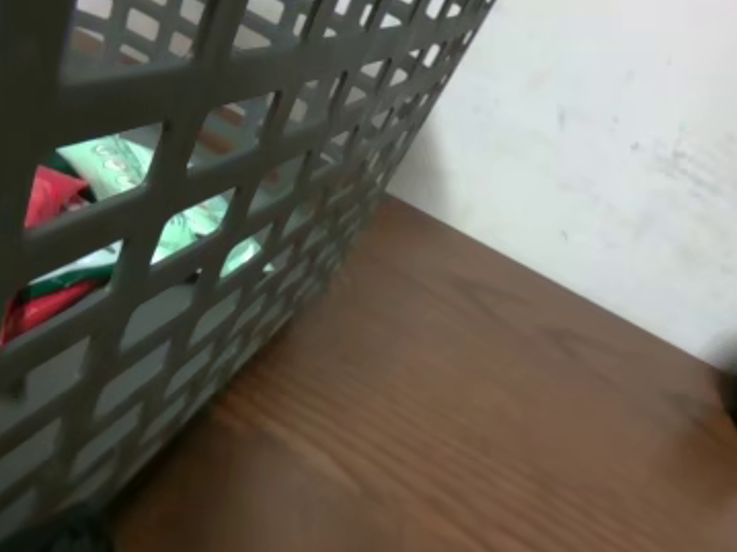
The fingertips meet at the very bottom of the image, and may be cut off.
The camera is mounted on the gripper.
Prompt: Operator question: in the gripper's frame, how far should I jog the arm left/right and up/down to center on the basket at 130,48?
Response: Left: 18.3 cm, up: 3.5 cm.

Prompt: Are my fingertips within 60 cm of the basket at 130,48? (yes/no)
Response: Yes.

